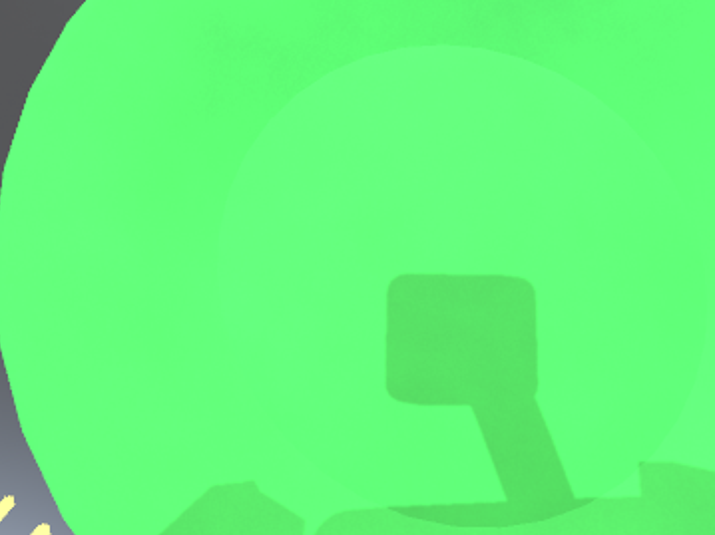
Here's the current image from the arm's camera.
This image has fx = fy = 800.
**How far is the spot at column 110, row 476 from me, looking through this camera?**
15.9 cm

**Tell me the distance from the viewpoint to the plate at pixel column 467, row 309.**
20.2 cm

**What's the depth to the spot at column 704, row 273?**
21.7 cm

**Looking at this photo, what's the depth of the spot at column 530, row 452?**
19.4 cm

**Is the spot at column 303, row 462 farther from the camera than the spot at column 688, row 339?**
No

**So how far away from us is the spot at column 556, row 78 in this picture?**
22.7 cm

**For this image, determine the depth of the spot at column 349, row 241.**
20.2 cm

